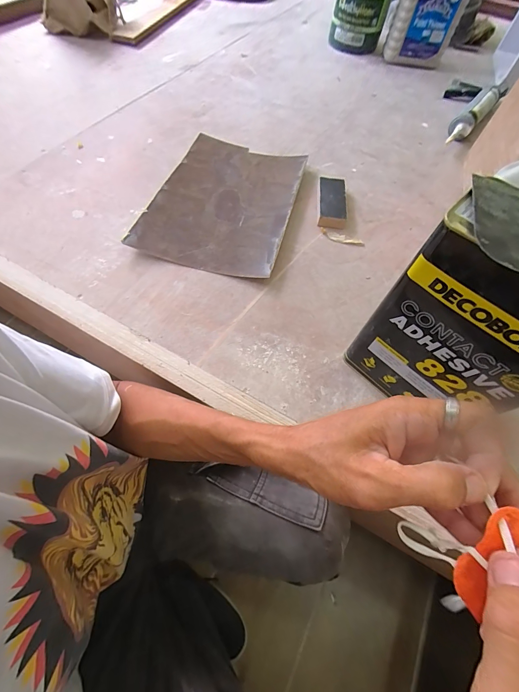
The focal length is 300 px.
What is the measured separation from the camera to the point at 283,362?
17.20 inches

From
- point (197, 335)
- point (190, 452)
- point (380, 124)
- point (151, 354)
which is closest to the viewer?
point (190, 452)

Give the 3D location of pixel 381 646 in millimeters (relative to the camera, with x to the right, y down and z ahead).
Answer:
(229, 574, 575)

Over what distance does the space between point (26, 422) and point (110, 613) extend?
277 millimetres

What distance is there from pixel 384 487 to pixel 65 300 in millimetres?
438

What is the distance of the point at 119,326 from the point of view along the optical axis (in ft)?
1.29

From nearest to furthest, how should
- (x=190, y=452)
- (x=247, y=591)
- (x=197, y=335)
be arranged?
(x=190, y=452), (x=197, y=335), (x=247, y=591)

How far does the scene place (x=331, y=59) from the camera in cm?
107.1

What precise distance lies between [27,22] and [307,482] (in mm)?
1591

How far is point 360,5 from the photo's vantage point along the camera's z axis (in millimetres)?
1029

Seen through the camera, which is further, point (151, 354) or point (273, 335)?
point (273, 335)

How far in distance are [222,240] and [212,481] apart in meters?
0.40

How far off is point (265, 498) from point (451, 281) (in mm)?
282

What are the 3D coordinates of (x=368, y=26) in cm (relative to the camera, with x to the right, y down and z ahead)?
(36.9, -109.9, 105.5)

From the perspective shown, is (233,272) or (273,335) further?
(233,272)

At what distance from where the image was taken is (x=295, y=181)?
2.057 feet

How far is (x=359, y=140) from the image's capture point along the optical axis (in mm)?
783

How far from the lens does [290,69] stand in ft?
3.11

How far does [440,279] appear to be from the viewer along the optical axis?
264mm

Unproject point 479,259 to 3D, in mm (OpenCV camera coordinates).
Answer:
(164, -64, 231)

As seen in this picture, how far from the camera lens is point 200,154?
660 mm

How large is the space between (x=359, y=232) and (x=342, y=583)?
0.72m

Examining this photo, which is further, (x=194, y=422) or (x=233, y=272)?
(x=233, y=272)
